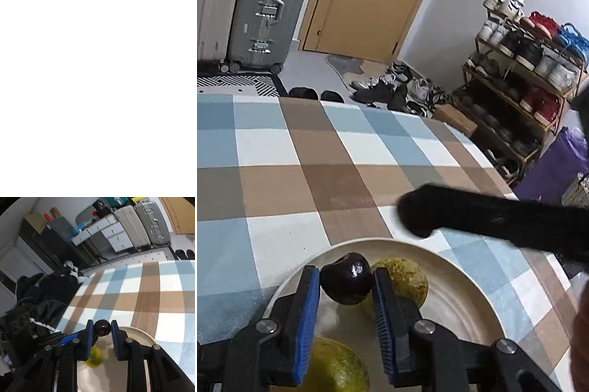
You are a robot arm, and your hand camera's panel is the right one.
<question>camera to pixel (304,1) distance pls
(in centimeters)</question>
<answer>154.7 centimeters</answer>
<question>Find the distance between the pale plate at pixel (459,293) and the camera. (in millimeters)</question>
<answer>226 millimeters</answer>
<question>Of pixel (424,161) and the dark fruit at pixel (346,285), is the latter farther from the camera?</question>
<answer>no</answer>
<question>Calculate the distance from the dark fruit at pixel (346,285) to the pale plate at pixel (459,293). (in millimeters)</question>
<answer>142 millimeters</answer>
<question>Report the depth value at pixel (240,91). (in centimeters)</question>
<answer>111.8 centimeters</answer>
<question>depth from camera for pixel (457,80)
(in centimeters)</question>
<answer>202.2 centimeters</answer>
